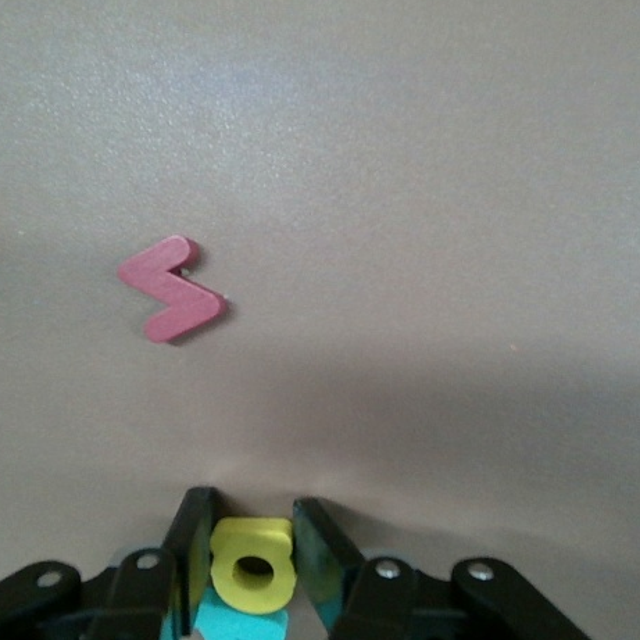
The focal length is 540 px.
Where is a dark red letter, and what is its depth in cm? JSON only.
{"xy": [171, 288], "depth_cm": 14.4}
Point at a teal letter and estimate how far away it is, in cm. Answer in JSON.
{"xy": [240, 629], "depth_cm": 15.3}
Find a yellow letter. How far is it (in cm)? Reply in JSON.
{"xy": [251, 565], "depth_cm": 15.6}
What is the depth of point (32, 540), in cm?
16.5
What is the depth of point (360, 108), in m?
0.142
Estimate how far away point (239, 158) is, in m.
0.146
